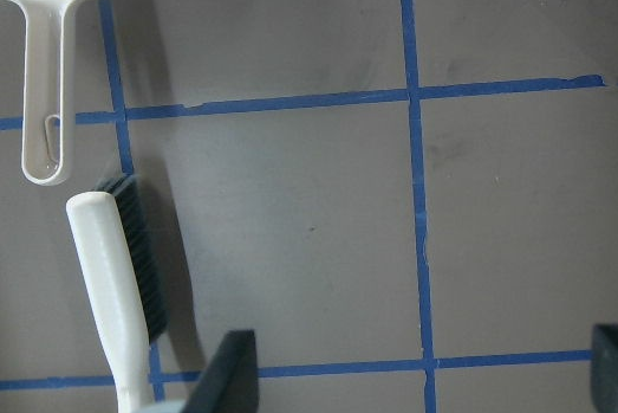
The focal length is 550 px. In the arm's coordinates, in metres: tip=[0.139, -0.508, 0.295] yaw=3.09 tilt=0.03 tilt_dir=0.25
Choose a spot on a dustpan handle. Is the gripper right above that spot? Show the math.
Dustpan handle: pixel (51, 20)
Spot straight below the gripper: (407, 172)
Offset right in the image ≈ -0.252 m
Offset up in the image ≈ 0.123 m
Image right, in the arm's axes = (cos(yaw), sin(yaw)) = (cos(3.09), sin(3.09)) = (-0.999, 0.052)
Image up, in the arm's axes = (-sin(yaw), cos(yaw)) = (-0.052, -0.999)
Move = offset right · image right + offset up · image up = -0.252 · (-0.999, 0.052) + 0.123 · (-0.052, -0.999) = (0.245, -0.136) m
Target = tip + move = (0.139, -0.508) + (0.245, -0.136) = (0.384, -0.644) m
Length of the move = √(0.245² + (-0.136)²) = 0.280 m
Lined up (within 0.02 m)? 0.280 ≥ 0.02, so no
